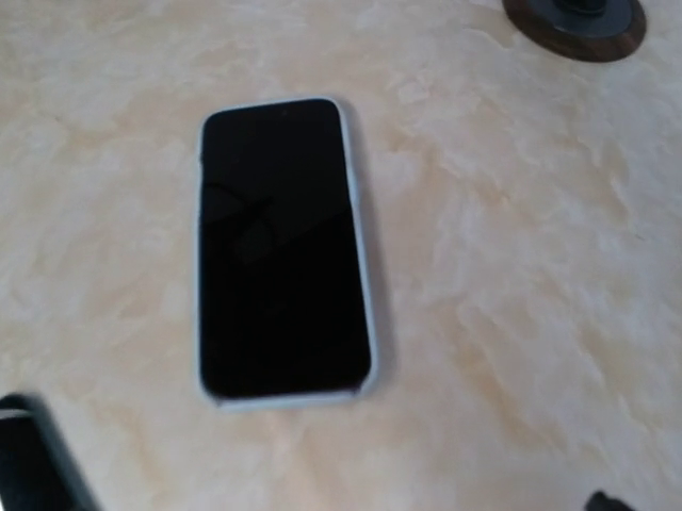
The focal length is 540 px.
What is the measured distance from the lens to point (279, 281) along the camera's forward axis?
23.1 centimetres

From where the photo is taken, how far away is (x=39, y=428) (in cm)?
21.0

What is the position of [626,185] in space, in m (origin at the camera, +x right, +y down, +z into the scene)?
(0.149, -0.036, 0.257)

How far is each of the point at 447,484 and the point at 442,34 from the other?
244 millimetres

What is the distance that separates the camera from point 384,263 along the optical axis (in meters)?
0.244

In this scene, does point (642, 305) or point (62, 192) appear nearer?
point (642, 305)

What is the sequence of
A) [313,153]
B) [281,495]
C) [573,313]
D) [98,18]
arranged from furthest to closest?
[98,18]
[313,153]
[573,313]
[281,495]

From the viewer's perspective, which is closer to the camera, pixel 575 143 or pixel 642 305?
pixel 642 305

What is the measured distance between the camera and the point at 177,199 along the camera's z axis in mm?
263

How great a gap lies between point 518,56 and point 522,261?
13.1 cm

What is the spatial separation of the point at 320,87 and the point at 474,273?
132 mm

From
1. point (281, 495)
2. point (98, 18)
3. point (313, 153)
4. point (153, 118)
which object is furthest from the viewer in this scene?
point (98, 18)

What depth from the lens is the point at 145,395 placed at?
0.730ft

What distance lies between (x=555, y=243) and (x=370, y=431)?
0.122 m

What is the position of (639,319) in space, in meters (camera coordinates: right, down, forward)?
(0.139, 0.029, 0.228)

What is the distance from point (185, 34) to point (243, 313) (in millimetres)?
190

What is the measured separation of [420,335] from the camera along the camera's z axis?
23.0 centimetres

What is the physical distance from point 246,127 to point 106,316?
114 mm

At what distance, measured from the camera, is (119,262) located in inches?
9.83

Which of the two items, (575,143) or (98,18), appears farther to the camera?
(98,18)

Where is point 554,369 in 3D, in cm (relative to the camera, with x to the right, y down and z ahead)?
(9.4, 4.9, 22.0)

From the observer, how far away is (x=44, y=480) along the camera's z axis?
0.658ft

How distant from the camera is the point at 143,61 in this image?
0.306 meters
